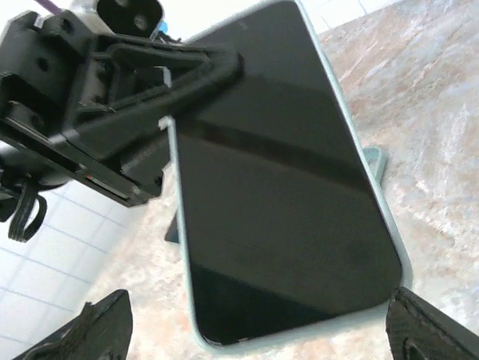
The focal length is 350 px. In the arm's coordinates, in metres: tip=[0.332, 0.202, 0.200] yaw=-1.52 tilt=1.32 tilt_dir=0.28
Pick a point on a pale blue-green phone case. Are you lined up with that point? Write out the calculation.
Pale blue-green phone case: at (294, 339)
Going straight down, the gripper lands at: (294, 324)
Offset right in the picture ≈ -0.002 m
Offset up in the picture ≈ -0.003 m
Picture right, in the arm's axes = (cos(yaw), sin(yaw)) = (cos(-1.52), sin(-1.52)) = (0.051, -0.999)
Picture up, in the arm's axes = (-sin(yaw), cos(yaw)) = (0.999, 0.051)
Move = offset right × picture right + offset up × picture up = -0.002 × (0.051, -0.999) + (-0.003) × (0.999, 0.051) = (-0.003, 0.002) m
Goal = tip + move = (0.332, 0.202) + (-0.003, 0.002) = (0.329, 0.204) m
Distance to move = √((-0.003)² + 0.002²) = 0.004 m
Lined up (within 0.02 m)? 0.004 < 0.02, so yes
